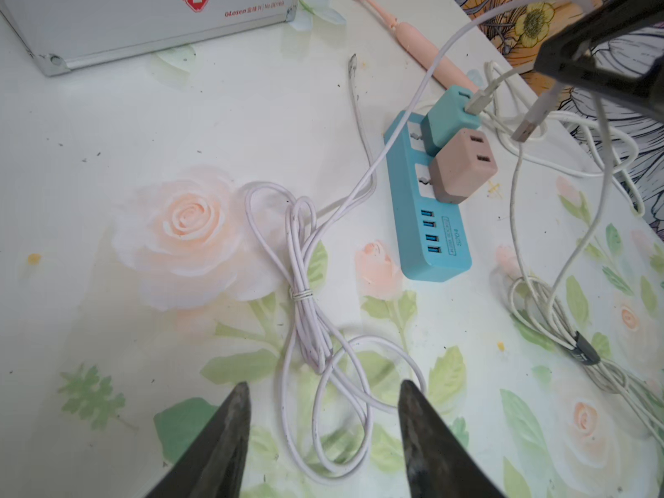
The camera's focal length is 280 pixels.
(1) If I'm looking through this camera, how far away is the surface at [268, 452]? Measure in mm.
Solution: 170 mm
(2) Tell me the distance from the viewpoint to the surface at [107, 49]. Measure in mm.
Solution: 217 mm
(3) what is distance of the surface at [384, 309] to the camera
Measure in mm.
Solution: 231 mm
